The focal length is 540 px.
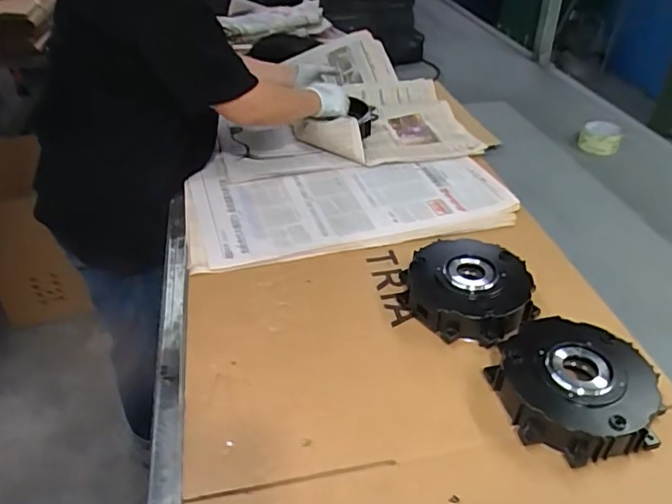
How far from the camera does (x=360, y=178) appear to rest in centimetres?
101.1

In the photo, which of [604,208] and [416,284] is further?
[604,208]

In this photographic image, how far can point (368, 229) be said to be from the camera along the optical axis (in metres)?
0.888

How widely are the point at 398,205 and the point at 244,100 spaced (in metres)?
0.313

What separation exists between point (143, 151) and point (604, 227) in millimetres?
901

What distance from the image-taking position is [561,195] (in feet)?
3.583

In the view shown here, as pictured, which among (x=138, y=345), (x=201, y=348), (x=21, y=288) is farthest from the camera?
(x=21, y=288)

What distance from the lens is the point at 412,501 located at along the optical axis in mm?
535

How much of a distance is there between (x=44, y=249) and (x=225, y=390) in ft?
3.825

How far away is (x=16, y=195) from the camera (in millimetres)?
1504

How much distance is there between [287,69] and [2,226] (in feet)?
3.181

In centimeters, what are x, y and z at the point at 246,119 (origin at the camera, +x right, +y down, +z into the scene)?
(-15.2, -22.5, 92.0)

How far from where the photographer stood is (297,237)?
874 mm

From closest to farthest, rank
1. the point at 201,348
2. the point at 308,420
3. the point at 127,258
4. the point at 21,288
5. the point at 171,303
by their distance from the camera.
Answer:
1. the point at 308,420
2. the point at 201,348
3. the point at 171,303
4. the point at 127,258
5. the point at 21,288

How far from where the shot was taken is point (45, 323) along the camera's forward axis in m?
1.636

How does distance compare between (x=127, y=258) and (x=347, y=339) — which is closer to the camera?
(x=347, y=339)

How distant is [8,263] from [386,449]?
145.0 cm

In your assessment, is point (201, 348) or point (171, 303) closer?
point (201, 348)

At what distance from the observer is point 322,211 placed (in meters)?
0.924

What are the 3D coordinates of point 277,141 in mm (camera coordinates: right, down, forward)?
(-123, -232, 1137)

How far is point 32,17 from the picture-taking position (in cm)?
139.2

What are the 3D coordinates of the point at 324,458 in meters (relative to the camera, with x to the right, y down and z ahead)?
(-0.012, 0.222, 0.576)

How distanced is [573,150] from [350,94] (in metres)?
0.506
